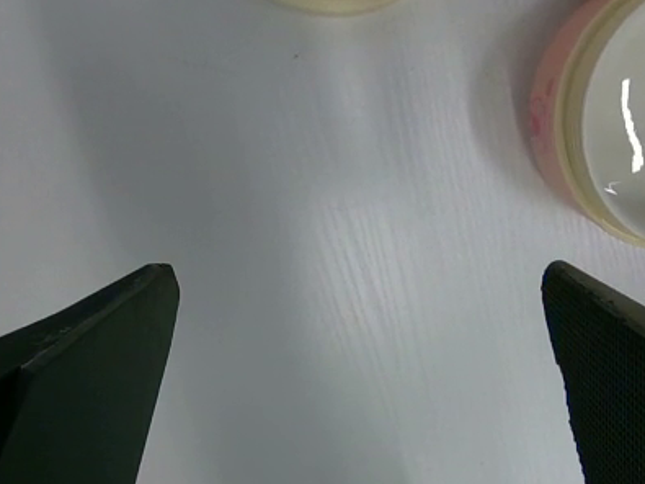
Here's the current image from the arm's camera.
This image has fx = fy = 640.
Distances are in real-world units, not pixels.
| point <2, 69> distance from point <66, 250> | 8.3 cm. |
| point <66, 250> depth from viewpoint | 29.3 cm. |
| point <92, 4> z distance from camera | 26.3 cm. |
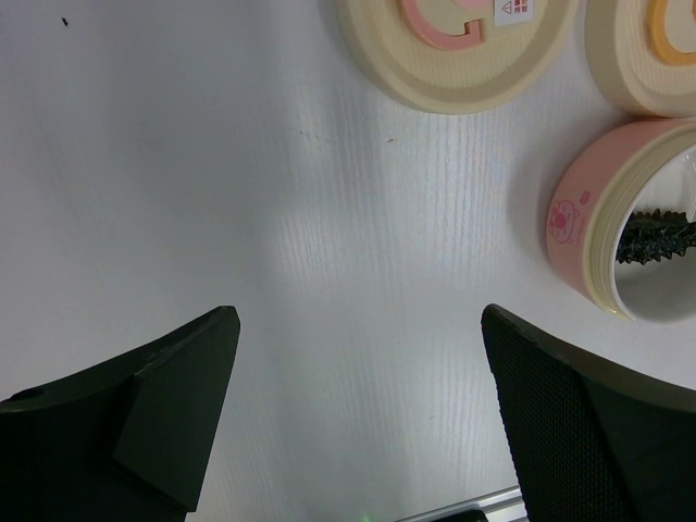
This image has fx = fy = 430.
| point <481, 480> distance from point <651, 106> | 29.7 cm. |
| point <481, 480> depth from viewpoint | 34.8 cm. |
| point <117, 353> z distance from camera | 23.4 cm. |
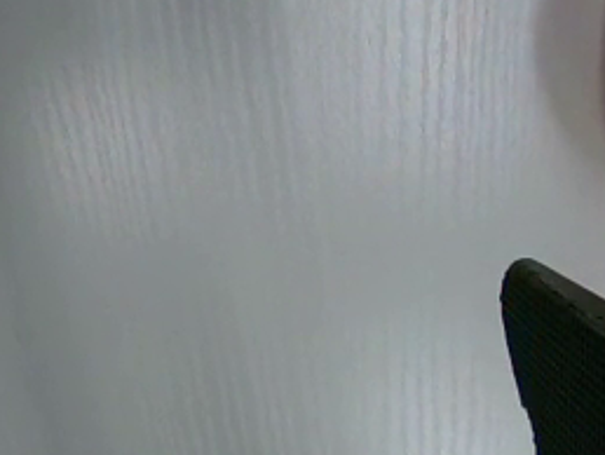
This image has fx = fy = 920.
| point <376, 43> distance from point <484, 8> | 3.1 cm. |
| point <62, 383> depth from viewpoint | 25.2 cm. |
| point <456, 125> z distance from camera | 25.8 cm. |
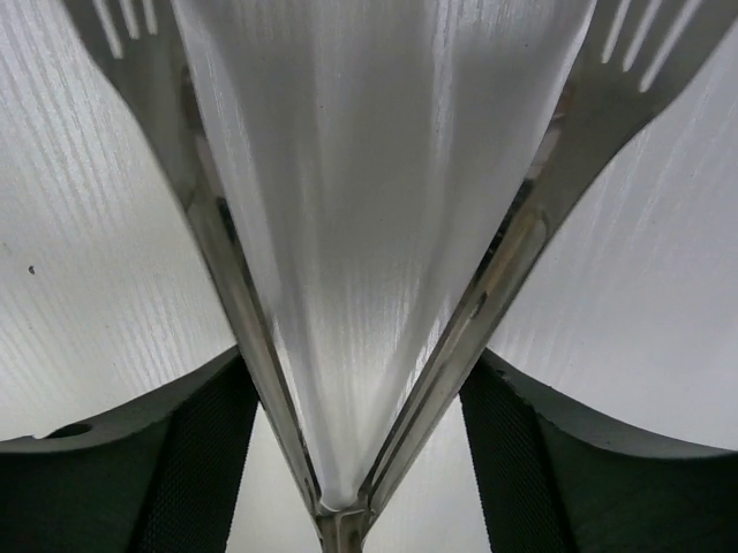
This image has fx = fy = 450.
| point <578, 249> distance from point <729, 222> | 3.9 cm. |
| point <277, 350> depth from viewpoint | 15.1 cm. |
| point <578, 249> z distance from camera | 12.5 cm. |
